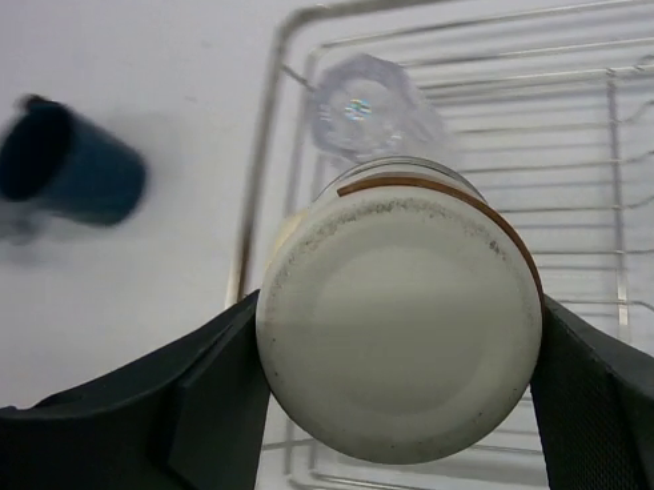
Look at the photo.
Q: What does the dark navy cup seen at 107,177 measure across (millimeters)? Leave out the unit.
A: 77
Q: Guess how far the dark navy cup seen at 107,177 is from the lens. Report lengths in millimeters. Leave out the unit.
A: 430
